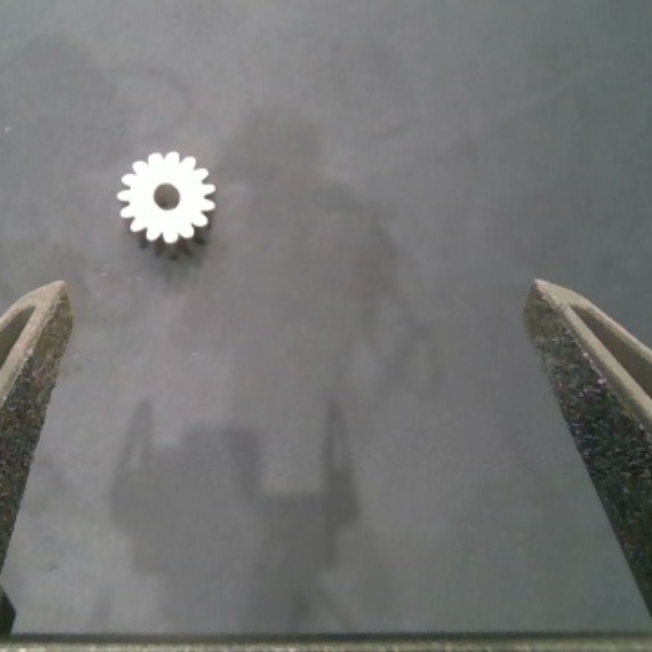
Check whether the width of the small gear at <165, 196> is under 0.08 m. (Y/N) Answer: Y
